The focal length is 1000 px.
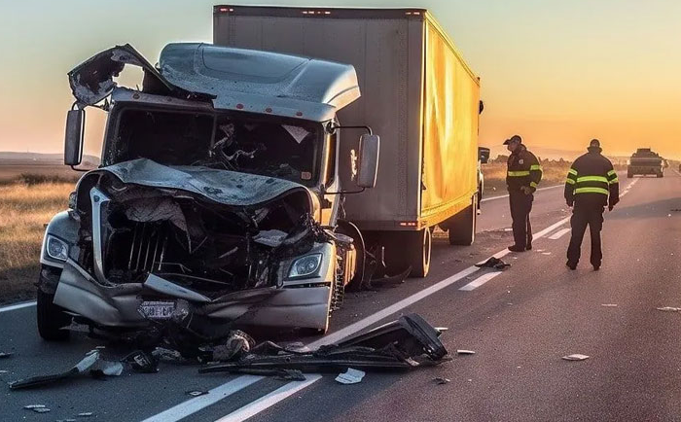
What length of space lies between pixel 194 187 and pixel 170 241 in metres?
0.53

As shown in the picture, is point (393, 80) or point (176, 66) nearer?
point (176, 66)

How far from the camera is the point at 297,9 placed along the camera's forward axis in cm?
1170

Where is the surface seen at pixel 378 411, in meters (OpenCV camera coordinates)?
(0.24, 1.22, 6.12)

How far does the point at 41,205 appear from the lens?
33.5 meters

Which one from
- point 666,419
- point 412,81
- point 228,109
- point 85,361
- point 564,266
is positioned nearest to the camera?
point 666,419

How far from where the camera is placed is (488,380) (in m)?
6.98

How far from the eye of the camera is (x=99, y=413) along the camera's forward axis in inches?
240

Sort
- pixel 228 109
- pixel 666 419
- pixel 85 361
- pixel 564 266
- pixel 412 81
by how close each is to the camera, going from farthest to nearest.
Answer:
pixel 564 266, pixel 412 81, pixel 228 109, pixel 85 361, pixel 666 419

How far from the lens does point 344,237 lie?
9.61m

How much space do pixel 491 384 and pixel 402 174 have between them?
17.0 feet

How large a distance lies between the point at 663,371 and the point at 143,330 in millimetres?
3976

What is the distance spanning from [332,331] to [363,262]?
107 inches

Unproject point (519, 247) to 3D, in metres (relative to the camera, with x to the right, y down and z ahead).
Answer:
(3.06, 0.63, 17.07)

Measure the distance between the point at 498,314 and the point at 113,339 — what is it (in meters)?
3.89

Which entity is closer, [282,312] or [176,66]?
[282,312]

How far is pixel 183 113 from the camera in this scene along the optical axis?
9533 mm

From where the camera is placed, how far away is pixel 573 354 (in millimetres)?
7944

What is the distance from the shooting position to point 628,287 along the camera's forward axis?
40.0 feet

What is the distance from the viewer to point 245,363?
7.40 m

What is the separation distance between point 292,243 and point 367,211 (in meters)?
3.54

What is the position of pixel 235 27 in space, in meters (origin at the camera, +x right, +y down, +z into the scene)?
(-1.22, -2.15, 11.71)

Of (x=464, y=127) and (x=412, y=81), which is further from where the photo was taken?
(x=464, y=127)
